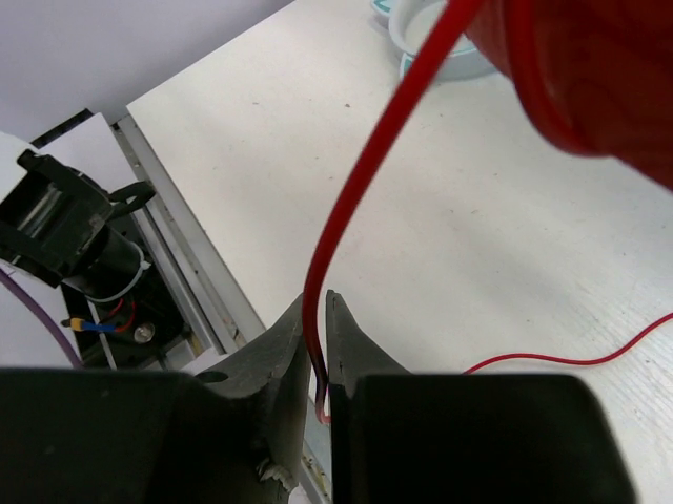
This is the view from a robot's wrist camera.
distance from camera to the spot at (512, 154)?
Answer:
Roughly 14.8 inches.
Kindly provide the distance between the spot at (529, 149) and the spot at (108, 253).
Answer:
Roughly 15.2 inches.
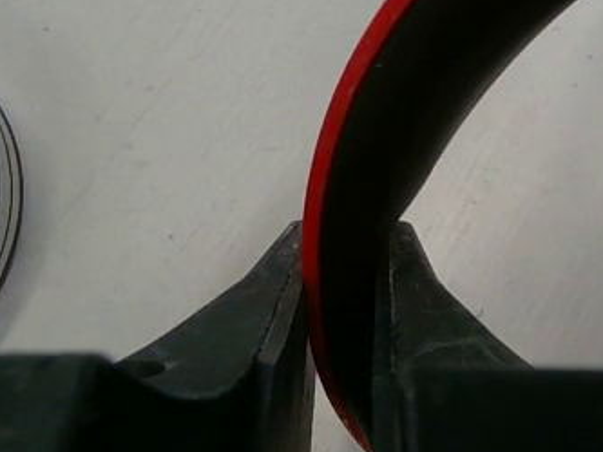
distance from camera to the spot at (160, 277)?
Answer:
Roughly 10.1 inches.
Kindly provide the distance between the spot at (477, 337) and the spot at (82, 169).
Answer:
Roughly 8.6 inches.
